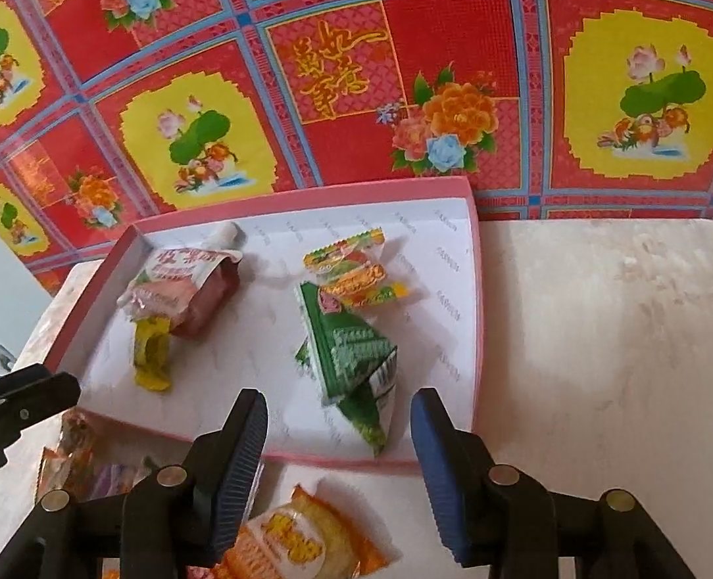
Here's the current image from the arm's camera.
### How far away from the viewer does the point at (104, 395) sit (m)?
The point at (104, 395) sits about 0.234 m away.

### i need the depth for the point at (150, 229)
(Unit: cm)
Approximately 31.8 cm.

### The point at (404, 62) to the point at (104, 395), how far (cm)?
Just about 28.4 cm.

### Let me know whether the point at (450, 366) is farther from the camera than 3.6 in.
yes

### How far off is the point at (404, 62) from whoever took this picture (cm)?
Its depth is about 19.3 cm.

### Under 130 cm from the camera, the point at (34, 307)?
yes

